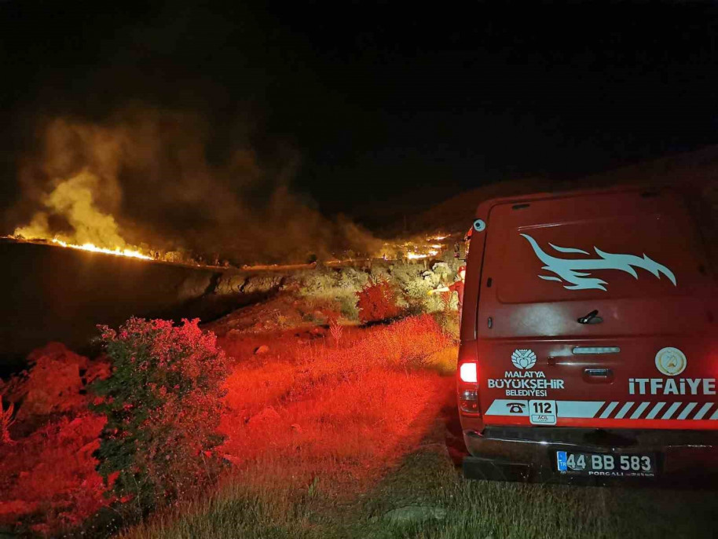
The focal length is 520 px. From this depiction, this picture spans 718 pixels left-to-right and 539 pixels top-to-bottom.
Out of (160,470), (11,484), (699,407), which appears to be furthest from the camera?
(11,484)

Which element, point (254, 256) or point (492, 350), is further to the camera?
point (254, 256)

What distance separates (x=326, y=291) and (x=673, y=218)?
1588 centimetres

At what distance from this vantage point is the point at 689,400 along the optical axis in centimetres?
345

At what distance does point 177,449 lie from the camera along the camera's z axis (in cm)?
521

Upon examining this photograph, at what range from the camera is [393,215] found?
5647cm

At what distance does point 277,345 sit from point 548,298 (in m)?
9.97

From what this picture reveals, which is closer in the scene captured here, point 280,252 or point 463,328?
point 463,328

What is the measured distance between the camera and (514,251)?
4.05 m

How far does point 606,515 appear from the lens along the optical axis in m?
3.72

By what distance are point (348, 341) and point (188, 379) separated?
6782mm

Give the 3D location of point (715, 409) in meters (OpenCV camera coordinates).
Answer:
(2.31, 0.91, 3.39)

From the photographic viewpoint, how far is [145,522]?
443cm

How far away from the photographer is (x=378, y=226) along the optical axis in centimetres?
5012

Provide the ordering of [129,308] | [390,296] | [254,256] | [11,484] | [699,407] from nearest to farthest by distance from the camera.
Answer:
[699,407] → [11,484] → [390,296] → [129,308] → [254,256]

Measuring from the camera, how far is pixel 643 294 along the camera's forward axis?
3627mm

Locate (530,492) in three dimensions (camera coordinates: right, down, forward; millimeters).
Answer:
(1357, 1760, 4125)

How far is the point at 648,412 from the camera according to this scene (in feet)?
11.6

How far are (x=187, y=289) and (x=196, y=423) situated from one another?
20043 mm

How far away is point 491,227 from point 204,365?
3.44m

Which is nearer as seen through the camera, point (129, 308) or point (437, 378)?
point (437, 378)

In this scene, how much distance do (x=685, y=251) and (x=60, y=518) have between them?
258 inches

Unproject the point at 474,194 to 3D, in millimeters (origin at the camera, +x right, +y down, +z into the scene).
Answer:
(11757, -7664, 53312)
